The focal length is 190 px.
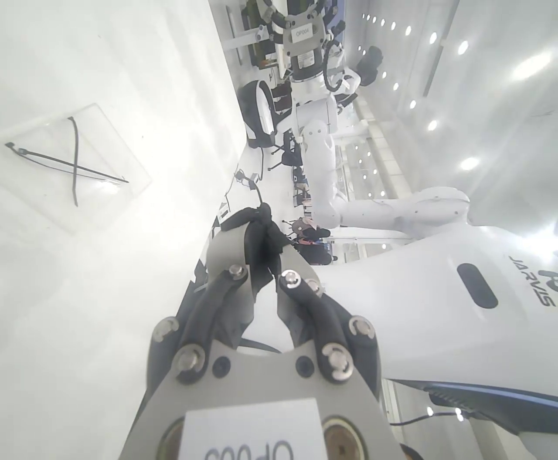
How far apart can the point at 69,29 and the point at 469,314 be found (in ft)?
1.977

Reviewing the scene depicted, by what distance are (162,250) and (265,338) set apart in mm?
249

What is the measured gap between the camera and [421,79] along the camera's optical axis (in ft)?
14.976

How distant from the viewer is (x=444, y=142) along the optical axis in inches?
167.52

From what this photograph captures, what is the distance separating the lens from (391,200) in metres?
0.544

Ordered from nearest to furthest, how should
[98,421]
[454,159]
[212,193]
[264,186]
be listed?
[98,421] → [212,193] → [264,186] → [454,159]

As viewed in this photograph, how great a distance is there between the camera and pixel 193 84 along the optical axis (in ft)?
1.358

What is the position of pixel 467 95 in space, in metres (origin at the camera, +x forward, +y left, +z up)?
(3.681, -3.781, 2.518)

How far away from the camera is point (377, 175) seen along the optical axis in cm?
534.0

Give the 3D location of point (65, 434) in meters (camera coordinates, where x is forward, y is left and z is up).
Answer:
(0.192, 0.201, -0.204)

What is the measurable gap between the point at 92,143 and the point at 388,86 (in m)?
7.444

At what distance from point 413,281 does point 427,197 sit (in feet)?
0.828

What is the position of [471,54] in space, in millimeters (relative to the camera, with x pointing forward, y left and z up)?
(3544, -3699, 3174)

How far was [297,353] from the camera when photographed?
6.4 cm

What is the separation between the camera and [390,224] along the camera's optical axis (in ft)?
1.762

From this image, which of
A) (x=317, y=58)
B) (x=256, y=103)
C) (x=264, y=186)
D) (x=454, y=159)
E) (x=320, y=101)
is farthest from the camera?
(x=454, y=159)

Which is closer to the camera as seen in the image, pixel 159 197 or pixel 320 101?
pixel 159 197

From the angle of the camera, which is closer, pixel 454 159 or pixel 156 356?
pixel 156 356

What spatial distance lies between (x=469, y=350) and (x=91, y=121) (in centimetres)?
55.8

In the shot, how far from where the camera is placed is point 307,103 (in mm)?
406

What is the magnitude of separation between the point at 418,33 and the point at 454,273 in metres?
6.897

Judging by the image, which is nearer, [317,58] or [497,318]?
[497,318]

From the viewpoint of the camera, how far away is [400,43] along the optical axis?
485.6 cm
